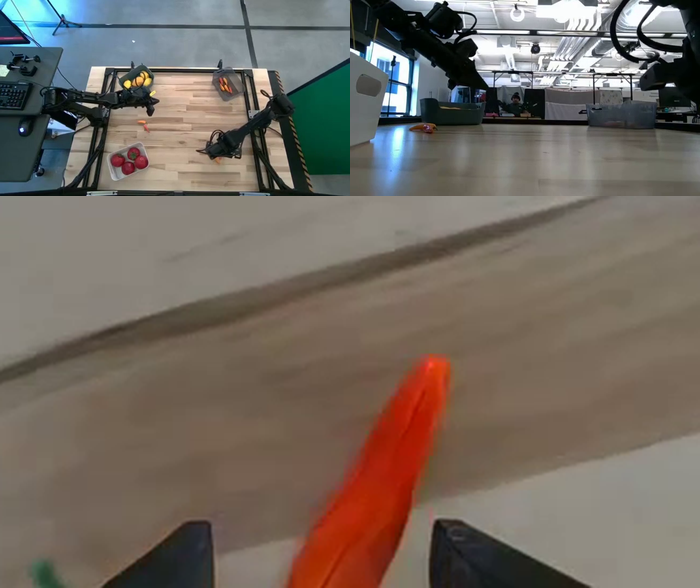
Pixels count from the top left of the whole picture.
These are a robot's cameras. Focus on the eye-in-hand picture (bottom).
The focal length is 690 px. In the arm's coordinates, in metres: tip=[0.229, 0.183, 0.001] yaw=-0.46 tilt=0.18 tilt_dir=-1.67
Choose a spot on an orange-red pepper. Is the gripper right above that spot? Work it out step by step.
Orange-red pepper: at (370, 499)
Where the gripper would land: (338, 539)
Error right in the picture ~ 0.005 m
Error up in the picture ~ 0.007 m
Picture right, in the arm's axes = (cos(yaw), sin(yaw)) = (cos(-0.46), sin(-0.46)) = (0.896, -0.444)
Picture up, in the arm's axes = (-sin(yaw), cos(yaw)) = (0.444, 0.896)
Move = error right * picture right + error up * picture up = 0.005 * (0.896, -0.444) + 0.007 * (0.444, 0.896) = (0.008, 0.004) m
Target = tip + move = (0.229, 0.183) + (0.008, 0.004) = (0.237, 0.187) m
Length of the move = sqrt(0.008**2 + 0.004**2) = 0.009 m
Lined up (within 0.02 m)? 0.009 < 0.02, so yes
